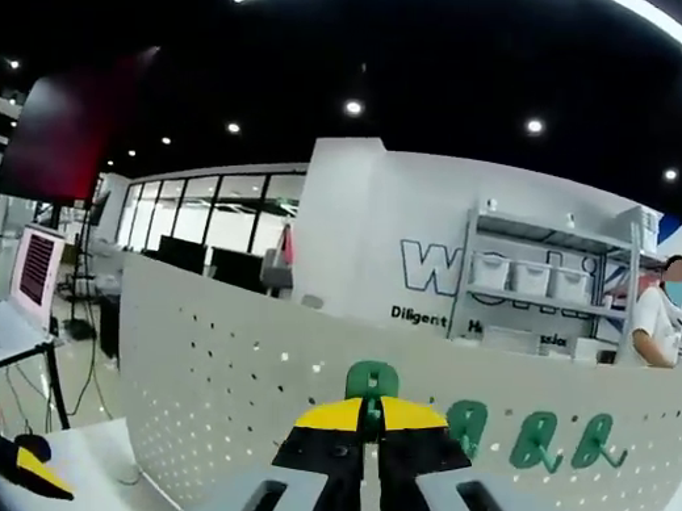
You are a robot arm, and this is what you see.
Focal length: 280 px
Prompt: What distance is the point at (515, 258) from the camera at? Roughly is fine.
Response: 220 cm, roughly.

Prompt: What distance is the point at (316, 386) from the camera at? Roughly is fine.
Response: 17 cm, roughly.

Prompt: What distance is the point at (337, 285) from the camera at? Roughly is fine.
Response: 256 cm, roughly.

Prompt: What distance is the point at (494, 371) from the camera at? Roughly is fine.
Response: 13 cm, roughly.

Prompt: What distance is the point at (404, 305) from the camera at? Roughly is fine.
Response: 250 cm, roughly.

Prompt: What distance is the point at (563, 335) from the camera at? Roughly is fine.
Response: 187 cm, roughly.

